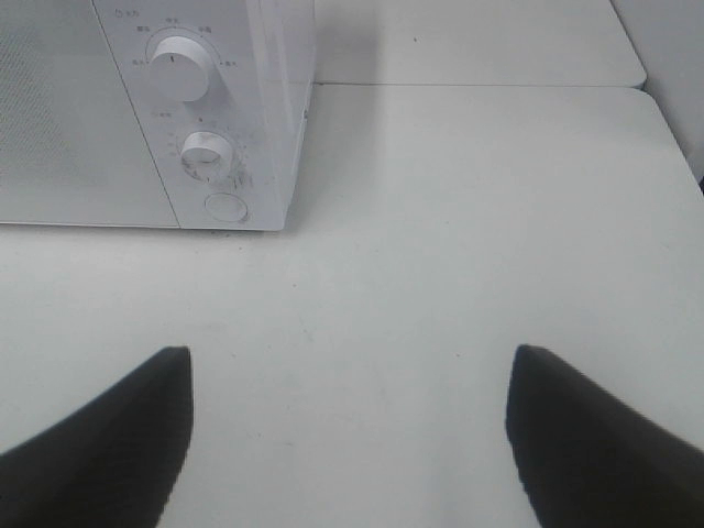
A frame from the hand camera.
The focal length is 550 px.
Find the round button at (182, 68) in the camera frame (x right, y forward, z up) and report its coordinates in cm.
(-10.4, 34.0, 10.7)

